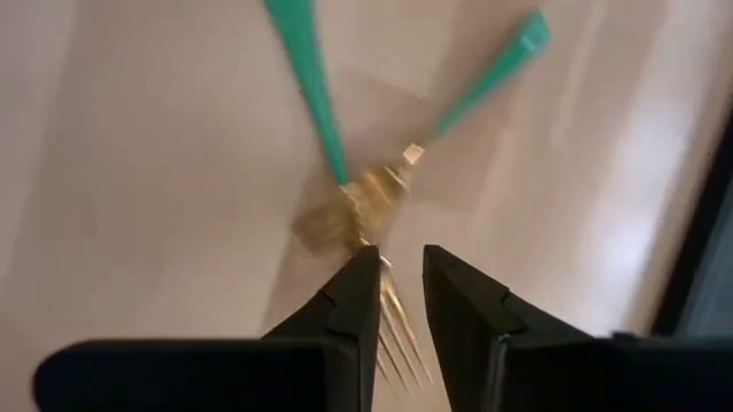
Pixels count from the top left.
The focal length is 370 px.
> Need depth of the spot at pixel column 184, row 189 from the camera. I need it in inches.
Estimated at 5.9 in.
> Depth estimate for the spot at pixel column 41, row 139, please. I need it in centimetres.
Approximately 13.1 cm.
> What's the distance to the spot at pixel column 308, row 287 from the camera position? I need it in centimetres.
The depth is 17.8 cm.
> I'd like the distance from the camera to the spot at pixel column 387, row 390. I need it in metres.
Maybe 0.206 m.
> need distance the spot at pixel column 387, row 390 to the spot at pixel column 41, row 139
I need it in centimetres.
Somewhere around 19.5 cm.
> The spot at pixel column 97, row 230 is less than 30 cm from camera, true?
yes
